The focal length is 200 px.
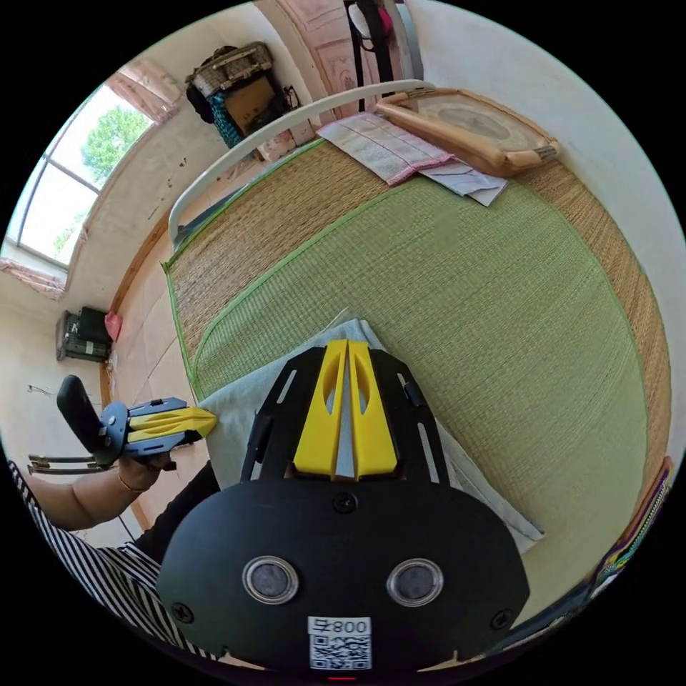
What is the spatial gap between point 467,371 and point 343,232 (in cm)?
28.9

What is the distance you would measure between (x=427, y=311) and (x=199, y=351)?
415 millimetres

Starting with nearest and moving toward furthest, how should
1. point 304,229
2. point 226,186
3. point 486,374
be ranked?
point 486,374
point 304,229
point 226,186

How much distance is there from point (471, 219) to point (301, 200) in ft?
1.073

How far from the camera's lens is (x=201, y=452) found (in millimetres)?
1089

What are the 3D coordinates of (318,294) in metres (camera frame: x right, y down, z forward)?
(-0.041, -0.083, 0.299)

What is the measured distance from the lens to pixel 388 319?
27.2 cm

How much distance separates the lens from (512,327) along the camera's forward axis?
0.749 ft

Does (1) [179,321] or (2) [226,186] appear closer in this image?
(1) [179,321]

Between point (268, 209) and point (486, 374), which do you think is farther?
point (268, 209)

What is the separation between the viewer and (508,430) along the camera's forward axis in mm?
212

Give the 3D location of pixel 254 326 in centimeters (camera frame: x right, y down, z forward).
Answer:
(-15.3, -3.9, 31.5)

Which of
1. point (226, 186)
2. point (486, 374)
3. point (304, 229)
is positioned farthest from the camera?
point (226, 186)

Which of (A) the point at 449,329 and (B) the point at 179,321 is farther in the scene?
(B) the point at 179,321

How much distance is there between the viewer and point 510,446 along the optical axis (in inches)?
8.17

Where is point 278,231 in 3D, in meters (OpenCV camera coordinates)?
(-0.130, -0.229, 0.338)

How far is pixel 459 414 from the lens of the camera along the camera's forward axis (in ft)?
0.768

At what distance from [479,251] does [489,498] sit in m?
0.360

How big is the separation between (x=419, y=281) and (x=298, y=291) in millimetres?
187

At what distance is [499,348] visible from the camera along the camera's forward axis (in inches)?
9.11

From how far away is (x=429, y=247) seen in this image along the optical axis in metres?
0.271

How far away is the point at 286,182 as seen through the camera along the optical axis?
360 millimetres

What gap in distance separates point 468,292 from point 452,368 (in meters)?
0.112
